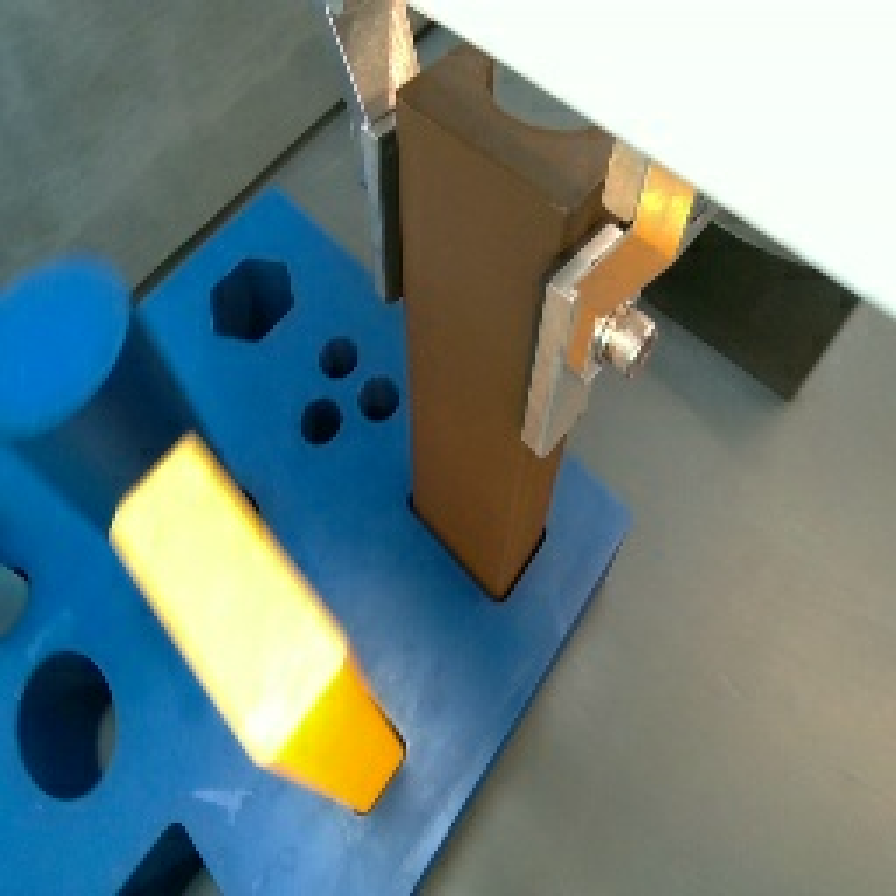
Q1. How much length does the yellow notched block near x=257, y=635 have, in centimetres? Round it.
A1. 10 cm

